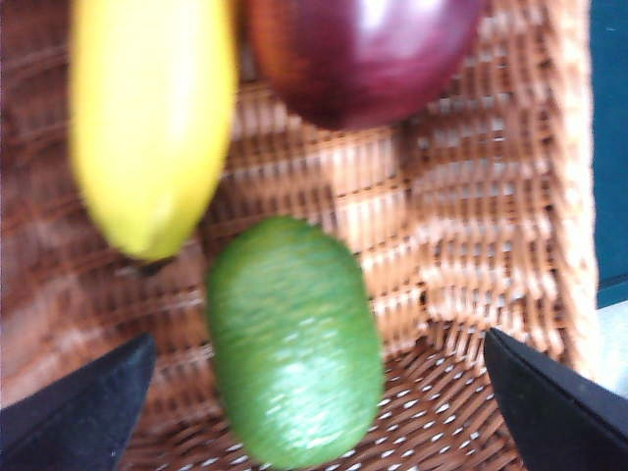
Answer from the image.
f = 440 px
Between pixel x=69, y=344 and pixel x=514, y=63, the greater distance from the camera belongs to pixel x=69, y=344.
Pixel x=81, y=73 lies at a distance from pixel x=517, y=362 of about 0.125 metres.
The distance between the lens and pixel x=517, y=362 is 0.102 metres.
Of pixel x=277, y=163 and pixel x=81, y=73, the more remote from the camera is pixel x=277, y=163.
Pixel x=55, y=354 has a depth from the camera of 0.149 metres.
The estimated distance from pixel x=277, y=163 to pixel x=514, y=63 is 0.081 metres.
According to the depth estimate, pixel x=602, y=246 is 0.209 metres from the camera.
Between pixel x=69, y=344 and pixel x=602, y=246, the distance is 0.227 metres.
